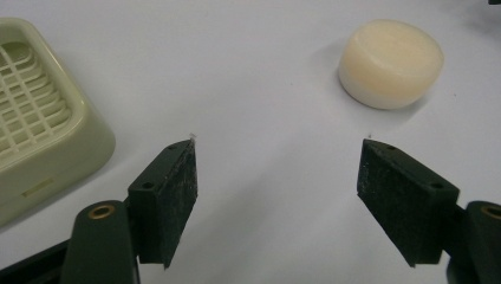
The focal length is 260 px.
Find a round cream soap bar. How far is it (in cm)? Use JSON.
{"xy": [391, 62], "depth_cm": 16.6}
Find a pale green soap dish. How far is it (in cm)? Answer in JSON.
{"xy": [37, 131], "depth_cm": 14.4}
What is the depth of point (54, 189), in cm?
13.8
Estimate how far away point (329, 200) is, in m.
0.150
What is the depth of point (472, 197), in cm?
15.6
